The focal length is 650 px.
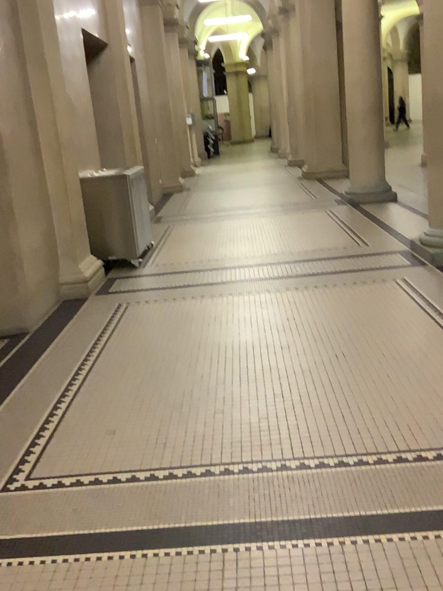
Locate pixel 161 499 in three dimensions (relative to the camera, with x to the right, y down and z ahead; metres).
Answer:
(-0.23, 0.79, 2.54)

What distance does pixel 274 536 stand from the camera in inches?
89.5

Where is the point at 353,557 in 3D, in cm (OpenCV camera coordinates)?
(42, 84, 213)

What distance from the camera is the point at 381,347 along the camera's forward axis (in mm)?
3810

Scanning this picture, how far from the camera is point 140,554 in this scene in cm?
225

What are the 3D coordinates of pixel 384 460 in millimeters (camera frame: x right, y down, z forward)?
(652, 658, 2648)

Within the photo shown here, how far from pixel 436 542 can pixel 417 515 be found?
0.15 m

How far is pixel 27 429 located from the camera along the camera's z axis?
3229mm

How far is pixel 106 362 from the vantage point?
401 cm

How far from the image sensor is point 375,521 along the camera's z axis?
2296 millimetres

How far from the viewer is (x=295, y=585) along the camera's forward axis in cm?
205

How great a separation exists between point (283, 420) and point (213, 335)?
132cm

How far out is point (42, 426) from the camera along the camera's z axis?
3.24m

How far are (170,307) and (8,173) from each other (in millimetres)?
1604

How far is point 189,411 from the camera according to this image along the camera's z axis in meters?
3.24
